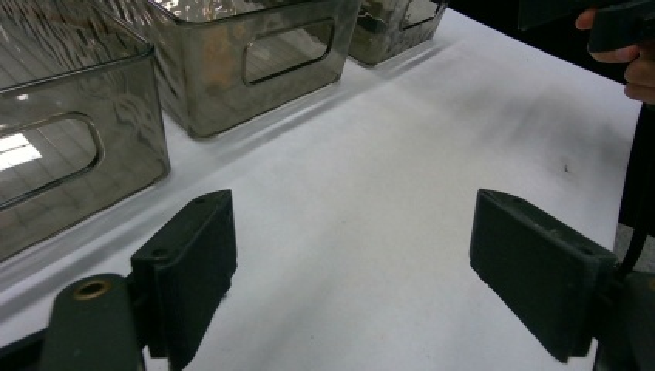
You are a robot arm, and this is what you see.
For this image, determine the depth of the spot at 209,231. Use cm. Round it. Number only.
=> 8
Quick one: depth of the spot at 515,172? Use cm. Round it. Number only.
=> 27
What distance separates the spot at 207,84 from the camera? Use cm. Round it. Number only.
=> 19
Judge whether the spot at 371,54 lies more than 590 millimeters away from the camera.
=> No.
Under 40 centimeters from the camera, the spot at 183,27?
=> Yes.
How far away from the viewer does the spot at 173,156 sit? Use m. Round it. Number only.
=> 0.20
